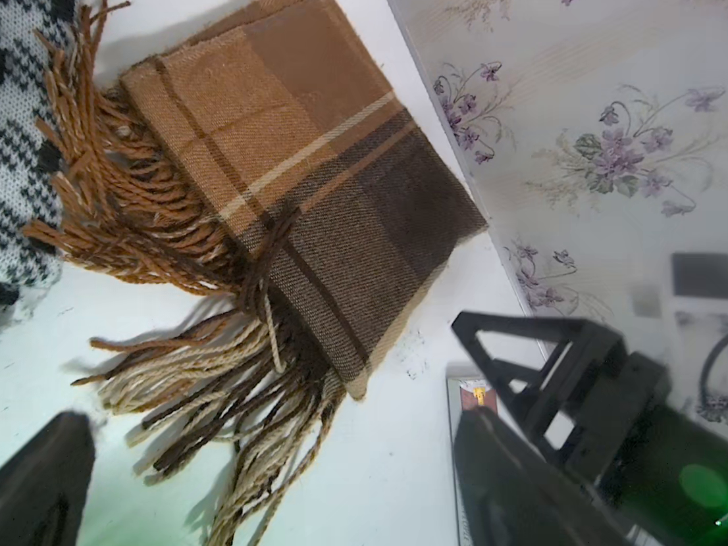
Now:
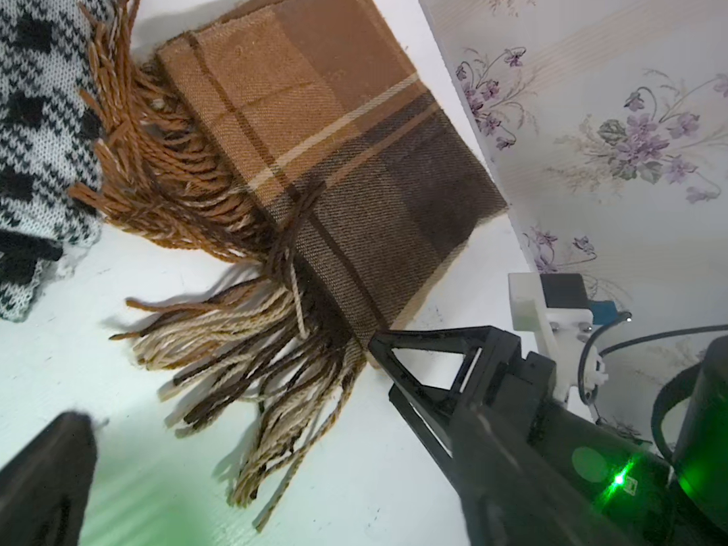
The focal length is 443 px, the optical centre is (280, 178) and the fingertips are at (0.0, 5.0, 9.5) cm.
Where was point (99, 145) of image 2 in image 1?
[58, 178]
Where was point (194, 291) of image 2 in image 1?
[163, 328]
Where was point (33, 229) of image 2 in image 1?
out of view
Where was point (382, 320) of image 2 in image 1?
[361, 349]
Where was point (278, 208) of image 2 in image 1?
[250, 238]
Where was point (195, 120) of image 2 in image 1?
[162, 147]
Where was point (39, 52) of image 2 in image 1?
out of view
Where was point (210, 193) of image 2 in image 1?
[179, 223]
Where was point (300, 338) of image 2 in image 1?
[276, 372]
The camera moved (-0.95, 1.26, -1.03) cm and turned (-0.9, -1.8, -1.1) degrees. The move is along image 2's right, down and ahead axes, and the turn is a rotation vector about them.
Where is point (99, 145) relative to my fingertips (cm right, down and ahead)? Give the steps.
Same point in image 1: (58, 178)
Lens distortion: small
Corrected for the turn = (58, 178) rotated by (0.9, 1.8, 1.1) degrees = (75, 167)
Disparity in x = 75 − 99 = -24 px
Pixels from centre = 75 − 280 = -205 px
Depth = (focal length × move right − pixels from centre × move ahead) / disparity = (443 × (-0.95) − (-205) × (-1.03)) / (-24) = (-420.85 − 211.15) / (-24) = -632 / (-24) = 26.3 cm
Right of the camera = (x − centre x) × depth / focal length = (99 − 280) × 26.3 / 443 = -10.7 cm
Down from the camera = (y − centre y) × depth / focal length = (145 − 178) × 26.3 / 443 = -2.0 cm
From the fingertips = (right, down, depth) − fingertips = (-10.7, -2.0, 26.3) − (0.0, 5.0, 9.5) = (-10.7, -7.0, 16.8) cm
Would closing now pinch that exact spot? no
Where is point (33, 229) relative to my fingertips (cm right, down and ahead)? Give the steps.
Same point in image 1: out of view, so can't triangulate
Depth ≈ 22.9 cm
Right of the camera = (x − centre x) × depth / focal length = (33 − 280) × 22.9 / 443 = -12.8 cm
Down from the camera = (y − centre y) × depth / focal length = (229 − 178) × 22.9 / 443 = 2.6 cm
From the fingertips = (right, down, depth) − fingertips = (-12.8, 2.6, 22.9) − (0.0, 5.0, 9.5) = (-12.8, -2.4, 13.4) cm
Would closing now pinch that exact spot? no
